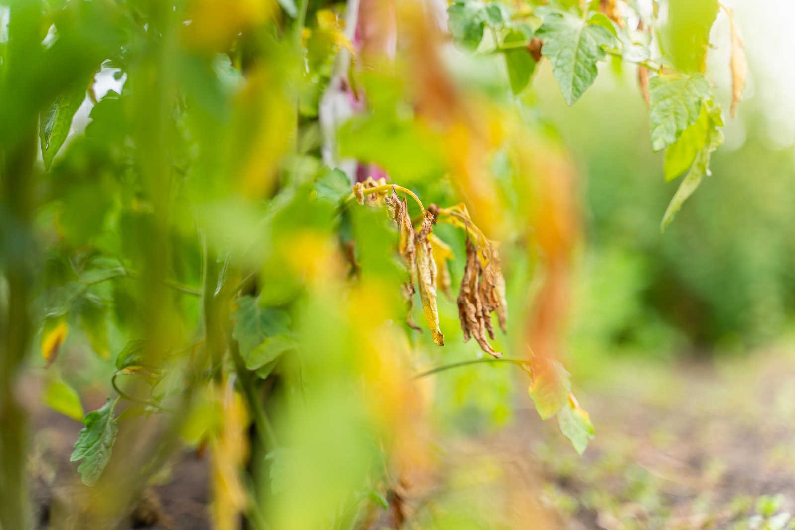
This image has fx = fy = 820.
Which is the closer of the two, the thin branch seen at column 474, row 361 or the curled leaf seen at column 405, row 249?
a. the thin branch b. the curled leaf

b.

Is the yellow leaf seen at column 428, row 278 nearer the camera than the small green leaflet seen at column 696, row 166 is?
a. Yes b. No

a.

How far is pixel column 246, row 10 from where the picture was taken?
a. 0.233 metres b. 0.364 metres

a.

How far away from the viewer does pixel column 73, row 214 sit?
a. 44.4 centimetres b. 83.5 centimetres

a.

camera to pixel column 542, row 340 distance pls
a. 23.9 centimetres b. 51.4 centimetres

a.

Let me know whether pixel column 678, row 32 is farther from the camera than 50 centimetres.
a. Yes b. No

b.

